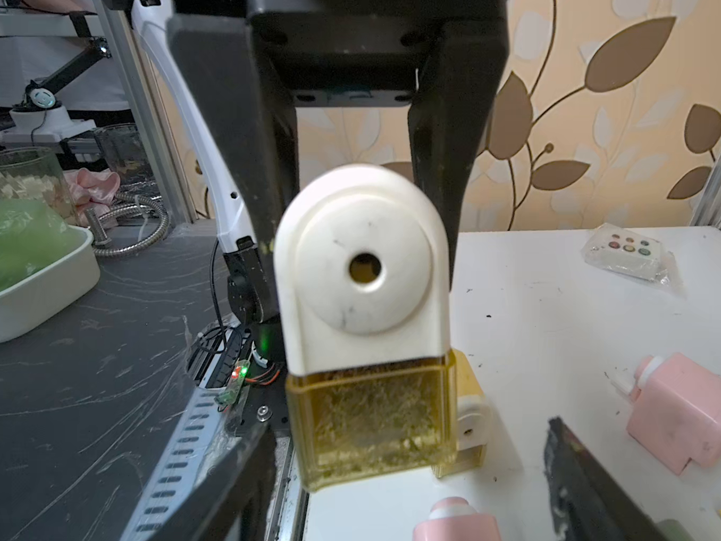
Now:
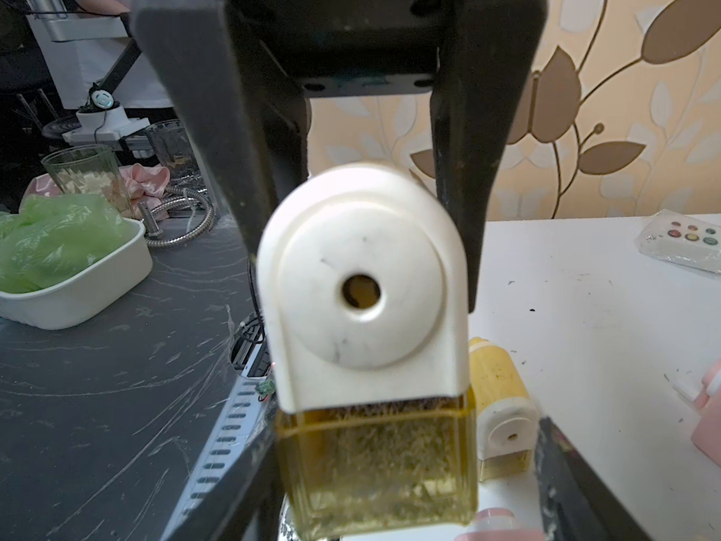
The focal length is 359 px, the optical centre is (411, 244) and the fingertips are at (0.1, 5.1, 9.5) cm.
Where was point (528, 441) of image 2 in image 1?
[483, 437]
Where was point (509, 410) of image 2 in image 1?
[466, 406]
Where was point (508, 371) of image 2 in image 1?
[465, 372]
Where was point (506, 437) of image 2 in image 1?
[463, 432]
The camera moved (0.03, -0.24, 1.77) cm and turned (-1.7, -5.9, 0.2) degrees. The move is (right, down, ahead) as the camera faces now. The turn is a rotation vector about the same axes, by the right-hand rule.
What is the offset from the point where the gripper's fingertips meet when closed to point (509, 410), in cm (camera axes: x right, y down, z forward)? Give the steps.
Same point in image 1: (466, 406)
Lens distortion: small
Without the rotation = (466, 406) rotated by (1.7, 5.9, -0.2) degrees = (504, 396)
Disparity in y = 396 - 410 = -14 px
Pixels from centre = 396 - 244 = 152 px
Depth = (focal length * move down - pixels from centre * move ahead) / disparity = (359 * (-0.24) - 152 * 1.77) / (-14) = (-86.16 - 269.04) / (-14) = -355.2 / (-14) = 25.4 cm
Right of the camera ≈ 6.9 cm
Down from the camera ≈ 11.0 cm
From the fingertips = (right, down, depth) - fingertips = (6.9, 11.0, 25.4) - (0.1, 5.1, 9.5) = (6.8, 5.9, 15.9) cm
Between the fingers? no
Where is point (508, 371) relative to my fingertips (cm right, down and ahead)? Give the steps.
Same point in image 1: (465, 372)
Lens distortion: small
Without the rotation = (465, 372) rotated by (1.7, 5.9, -0.2) degrees = (503, 362)
Disparity in y = 362 - 371 = -9 px, too small to triangulate
Estimated depth ≈ 27.8 cm
Right of the camera ≈ 7.5 cm
Down from the camera ≈ 9.2 cm
From the fingertips = (right, down, depth) - fingertips = (7.5, 9.2, 27.8) - (0.1, 5.1, 9.5) = (7.4, 4.1, 18.3) cm
Between the fingers? no
